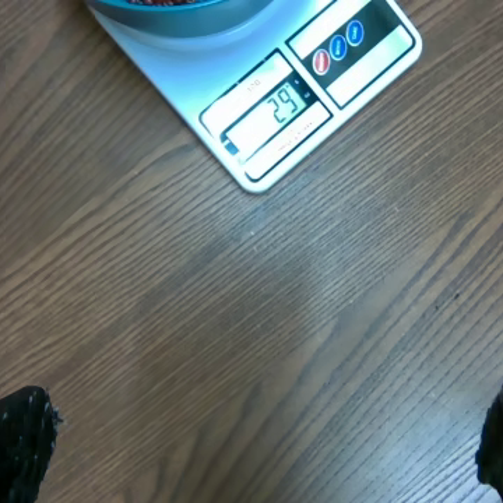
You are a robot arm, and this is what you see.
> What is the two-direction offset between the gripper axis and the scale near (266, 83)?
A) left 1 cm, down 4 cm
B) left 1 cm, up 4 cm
B)
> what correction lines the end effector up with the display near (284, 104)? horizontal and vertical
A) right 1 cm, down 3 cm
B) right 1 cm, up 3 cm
B)
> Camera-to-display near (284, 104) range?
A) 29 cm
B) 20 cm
A)
